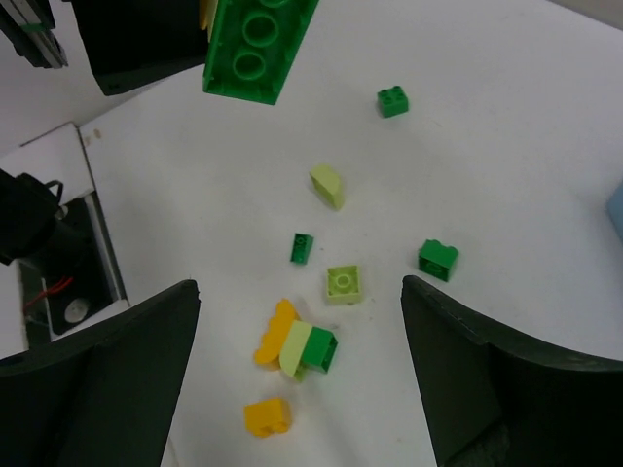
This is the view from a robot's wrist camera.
Query: Which one is more in the foreground, the cut-out or the loose legos? Use a full sentence.
Result: When the cut-out and the loose legos are compared by distance to the camera, the closer is the loose legos.
Query: Set the gripper width for one of the loose legos: how wide is it? Use a full sentence.
Result: The breadth of the loose legos is about 34 mm.
